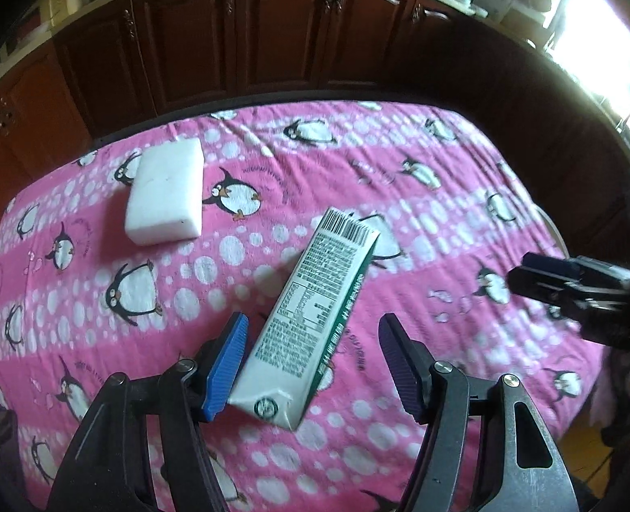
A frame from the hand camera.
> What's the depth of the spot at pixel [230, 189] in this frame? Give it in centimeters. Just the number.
20.2
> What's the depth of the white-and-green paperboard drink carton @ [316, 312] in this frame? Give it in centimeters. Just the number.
11.8
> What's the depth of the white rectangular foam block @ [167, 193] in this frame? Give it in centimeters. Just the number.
15.9
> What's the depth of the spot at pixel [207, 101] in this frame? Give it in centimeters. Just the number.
94.0
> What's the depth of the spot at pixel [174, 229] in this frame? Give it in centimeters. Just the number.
16.1
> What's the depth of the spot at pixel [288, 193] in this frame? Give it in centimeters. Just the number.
20.8
